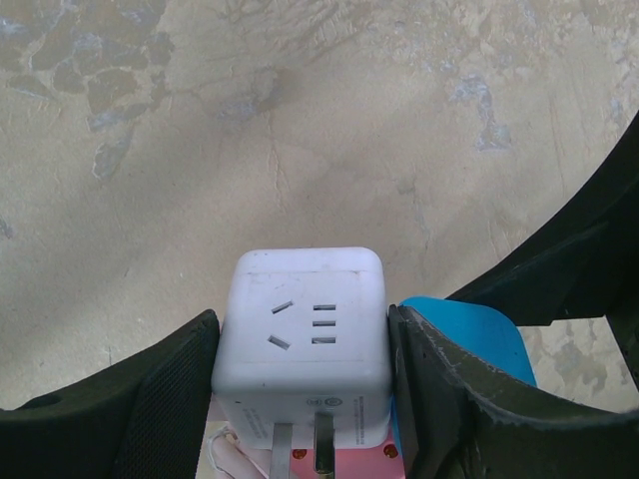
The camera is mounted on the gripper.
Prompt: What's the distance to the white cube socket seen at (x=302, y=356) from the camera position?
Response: It's roughly 0.131 m from the lens.

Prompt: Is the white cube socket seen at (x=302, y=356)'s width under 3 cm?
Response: No

